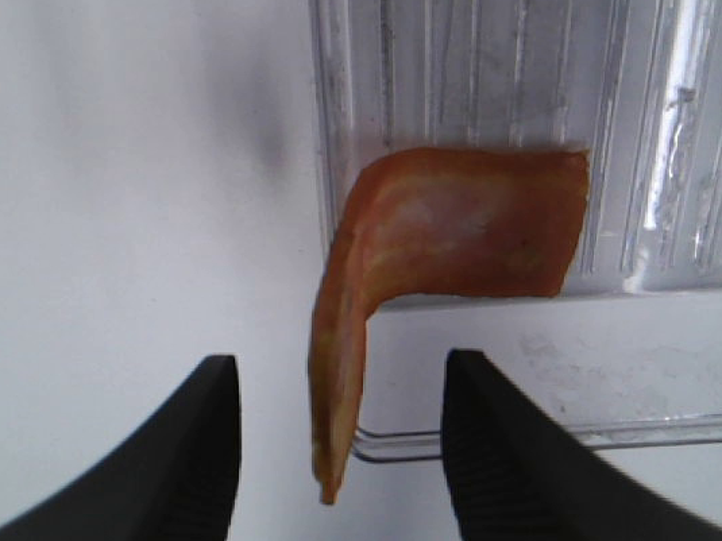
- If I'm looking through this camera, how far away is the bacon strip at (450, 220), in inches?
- 7.0 in or so.
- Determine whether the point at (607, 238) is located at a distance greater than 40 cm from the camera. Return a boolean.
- False
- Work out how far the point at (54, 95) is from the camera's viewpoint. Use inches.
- Around 6.4 in.
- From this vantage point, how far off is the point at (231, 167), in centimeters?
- 17.5 cm, roughly.
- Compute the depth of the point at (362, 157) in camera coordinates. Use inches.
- I'd say 6.9 in.
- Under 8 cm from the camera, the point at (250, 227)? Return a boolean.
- False
